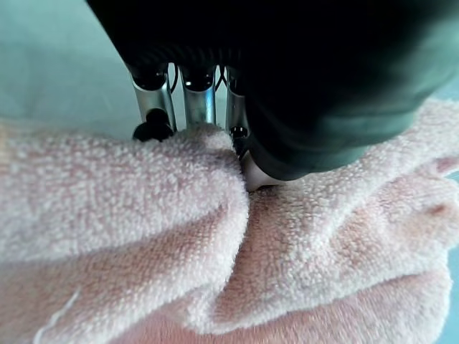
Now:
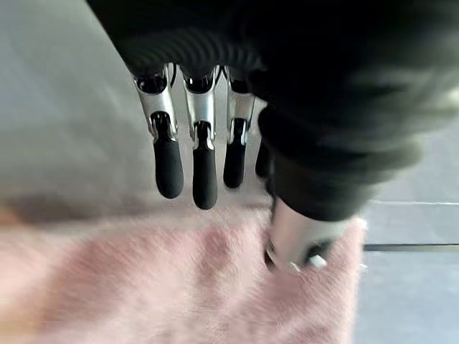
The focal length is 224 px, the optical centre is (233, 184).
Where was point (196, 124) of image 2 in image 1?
moved
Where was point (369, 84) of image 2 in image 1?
on the gripper
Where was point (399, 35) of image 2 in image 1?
on the gripper
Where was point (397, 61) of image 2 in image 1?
on the gripper
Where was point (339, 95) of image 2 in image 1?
on the gripper
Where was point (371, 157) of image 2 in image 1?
on the gripper
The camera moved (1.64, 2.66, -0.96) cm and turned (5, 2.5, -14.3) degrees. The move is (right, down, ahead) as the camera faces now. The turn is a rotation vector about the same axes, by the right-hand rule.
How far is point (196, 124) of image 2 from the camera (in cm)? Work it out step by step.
Same point in image 1: it moved, so can't triangulate
Estimated depth ≈ 14.5 cm
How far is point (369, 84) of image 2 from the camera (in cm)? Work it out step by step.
Same point in image 1: it moves with the camera, so can't triangulate
Estimated depth ≈ 4.5 cm
